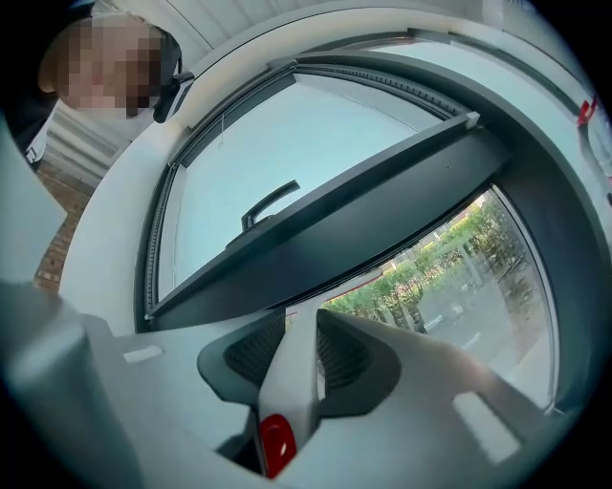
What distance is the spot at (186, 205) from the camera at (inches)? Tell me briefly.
The spot at (186, 205) is at a depth of 18.6 in.

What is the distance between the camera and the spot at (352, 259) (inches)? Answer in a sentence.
From the lens, the spot at (352, 259) is about 5.5 in away.

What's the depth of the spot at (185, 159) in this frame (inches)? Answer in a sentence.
Along the camera's viewing axis, the spot at (185, 159) is 23.2 in out.

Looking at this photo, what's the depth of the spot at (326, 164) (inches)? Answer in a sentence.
The camera's distance to the spot at (326, 164) comes out to 9.7 in.

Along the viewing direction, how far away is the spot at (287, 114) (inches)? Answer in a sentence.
The camera's distance to the spot at (287, 114) comes out to 14.4 in.

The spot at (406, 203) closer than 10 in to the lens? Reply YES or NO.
YES.

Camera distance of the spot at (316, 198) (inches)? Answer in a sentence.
Relative to the camera, the spot at (316, 198) sits at a depth of 5.9 in.

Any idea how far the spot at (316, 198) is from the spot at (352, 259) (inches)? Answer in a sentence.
The distance of the spot at (316, 198) from the spot at (352, 259) is about 2.9 in.

